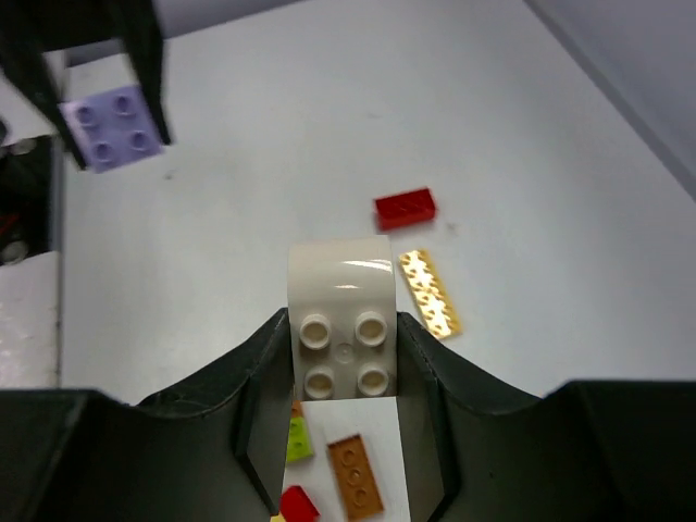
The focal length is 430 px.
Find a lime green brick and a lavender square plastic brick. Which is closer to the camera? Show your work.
Lime green brick: at (298, 439), depth ~ 36.0 cm
Lavender square plastic brick: at (112, 125), depth ~ 18.9 cm
Comparison: 18.9 < 36.0
Closer to the camera: lavender square plastic brick
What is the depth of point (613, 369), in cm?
38.7
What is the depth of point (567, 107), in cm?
53.4
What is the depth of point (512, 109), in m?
0.541
